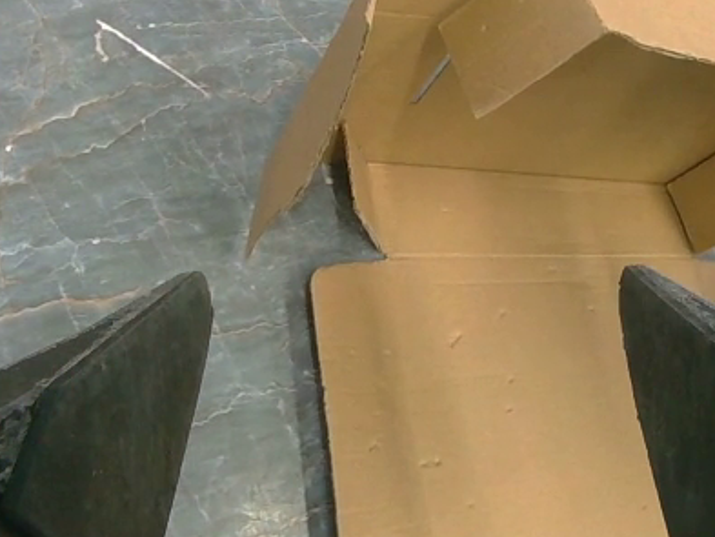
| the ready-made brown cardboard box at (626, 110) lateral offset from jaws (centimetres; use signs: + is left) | -13.0 |
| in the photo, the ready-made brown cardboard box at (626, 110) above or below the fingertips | above |
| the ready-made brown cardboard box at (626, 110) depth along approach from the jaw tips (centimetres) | 22.9 |
